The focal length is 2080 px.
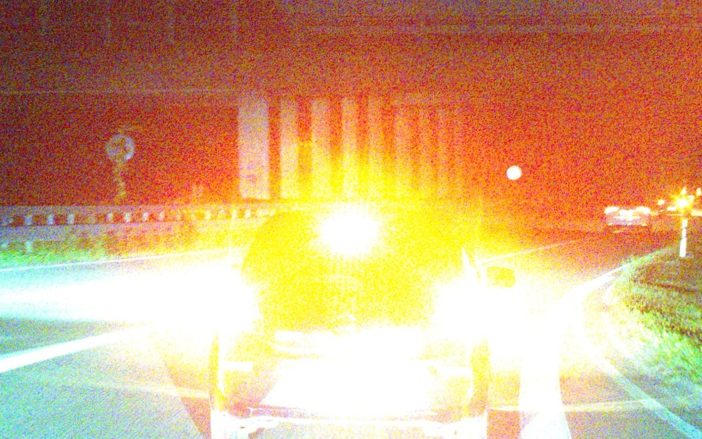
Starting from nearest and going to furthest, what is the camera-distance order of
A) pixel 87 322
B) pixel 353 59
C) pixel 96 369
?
1. pixel 96 369
2. pixel 87 322
3. pixel 353 59

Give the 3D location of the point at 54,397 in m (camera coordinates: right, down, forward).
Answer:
(-2.30, 1.37, 16.03)

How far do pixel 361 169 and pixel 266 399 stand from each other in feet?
224

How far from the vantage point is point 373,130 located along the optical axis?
260 feet

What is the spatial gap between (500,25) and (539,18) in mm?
1360

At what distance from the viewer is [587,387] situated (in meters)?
18.4

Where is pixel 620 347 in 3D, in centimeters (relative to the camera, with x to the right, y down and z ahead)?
(305, 143, 2364)

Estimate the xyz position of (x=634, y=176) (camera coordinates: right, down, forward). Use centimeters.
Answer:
(844, -129, 6223)

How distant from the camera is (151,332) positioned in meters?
23.3

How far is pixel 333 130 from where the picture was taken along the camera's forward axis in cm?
7409

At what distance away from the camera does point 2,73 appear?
64475mm

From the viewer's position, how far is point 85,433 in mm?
13749

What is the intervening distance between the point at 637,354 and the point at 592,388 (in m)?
4.37

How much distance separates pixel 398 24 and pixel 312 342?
5778 centimetres

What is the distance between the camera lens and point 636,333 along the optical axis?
979 inches

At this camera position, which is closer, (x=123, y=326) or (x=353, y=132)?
(x=123, y=326)

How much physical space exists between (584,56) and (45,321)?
43465 mm

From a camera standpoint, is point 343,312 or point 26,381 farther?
point 26,381

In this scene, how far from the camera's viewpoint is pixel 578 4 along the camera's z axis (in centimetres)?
6695

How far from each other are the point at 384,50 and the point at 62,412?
2027 inches

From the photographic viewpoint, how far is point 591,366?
20700 mm

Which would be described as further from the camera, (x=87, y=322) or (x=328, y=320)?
(x=87, y=322)

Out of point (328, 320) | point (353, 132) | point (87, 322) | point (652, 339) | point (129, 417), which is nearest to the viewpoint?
point (328, 320)
